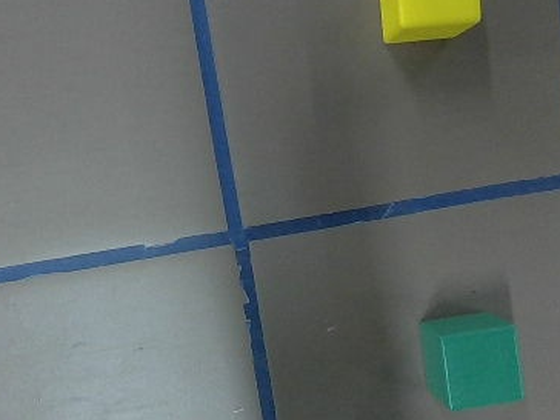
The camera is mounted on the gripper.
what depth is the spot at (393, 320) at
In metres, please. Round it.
roughly 0.49 m

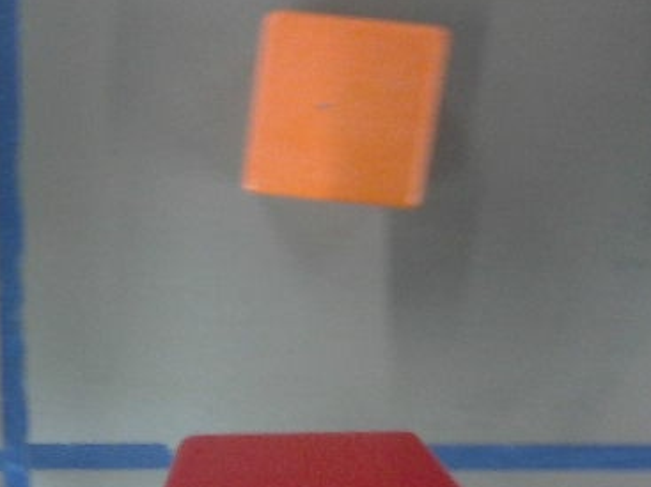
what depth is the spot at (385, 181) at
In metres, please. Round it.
roughly 0.23 m

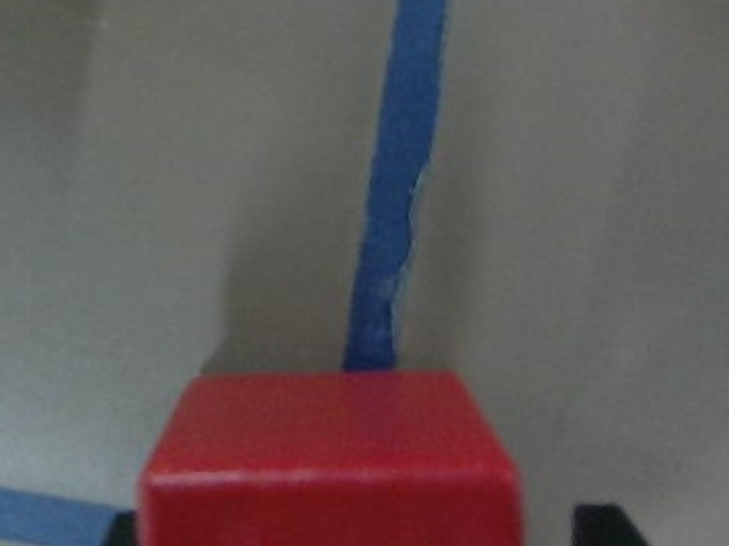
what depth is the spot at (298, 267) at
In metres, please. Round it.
roughly 0.17 m

